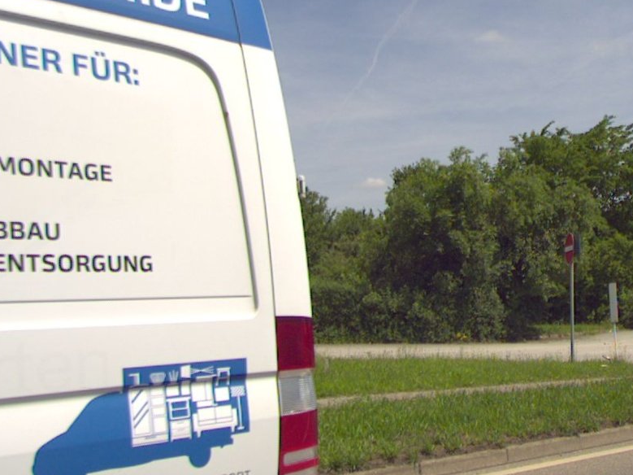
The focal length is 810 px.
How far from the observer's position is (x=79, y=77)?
2301mm

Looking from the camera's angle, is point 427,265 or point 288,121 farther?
point 427,265

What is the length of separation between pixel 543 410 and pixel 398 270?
18.2m

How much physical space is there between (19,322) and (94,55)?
2.41 feet

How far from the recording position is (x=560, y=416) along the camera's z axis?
25.1ft

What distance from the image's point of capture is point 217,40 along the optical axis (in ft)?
8.36

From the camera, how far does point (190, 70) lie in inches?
98.0

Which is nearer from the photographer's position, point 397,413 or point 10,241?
point 10,241

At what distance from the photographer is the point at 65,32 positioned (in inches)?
90.5

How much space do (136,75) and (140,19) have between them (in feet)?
0.51

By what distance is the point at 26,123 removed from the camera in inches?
86.2

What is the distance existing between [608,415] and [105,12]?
6.97 meters

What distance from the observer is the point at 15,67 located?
2.20 m

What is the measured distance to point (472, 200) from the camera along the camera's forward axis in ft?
82.5

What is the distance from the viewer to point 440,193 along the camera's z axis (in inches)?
949

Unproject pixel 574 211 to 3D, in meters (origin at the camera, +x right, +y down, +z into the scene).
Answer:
(8.32, -0.81, 25.19)

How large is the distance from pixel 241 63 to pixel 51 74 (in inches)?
23.1

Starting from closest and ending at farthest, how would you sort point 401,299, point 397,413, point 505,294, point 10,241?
point 10,241, point 397,413, point 401,299, point 505,294

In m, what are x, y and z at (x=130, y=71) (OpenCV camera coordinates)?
(-0.51, -0.44, 2.38)

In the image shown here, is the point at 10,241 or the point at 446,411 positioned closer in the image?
the point at 10,241

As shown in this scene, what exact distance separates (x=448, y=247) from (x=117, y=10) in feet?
73.6

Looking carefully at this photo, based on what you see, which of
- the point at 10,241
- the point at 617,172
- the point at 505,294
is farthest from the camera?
the point at 617,172

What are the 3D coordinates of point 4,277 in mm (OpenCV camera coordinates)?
(-757, 100, 2091)
